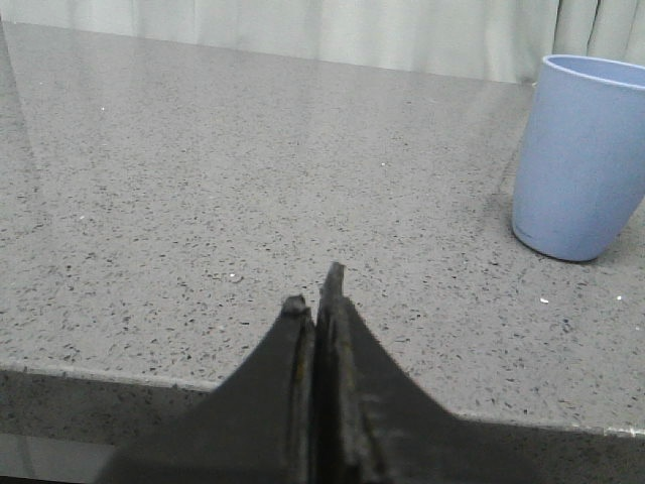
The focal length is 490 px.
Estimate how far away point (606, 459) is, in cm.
19.0
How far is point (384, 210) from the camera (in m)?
0.328
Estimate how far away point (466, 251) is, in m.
0.292
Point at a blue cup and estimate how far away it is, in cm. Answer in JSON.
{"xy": [583, 156], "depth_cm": 25.7}
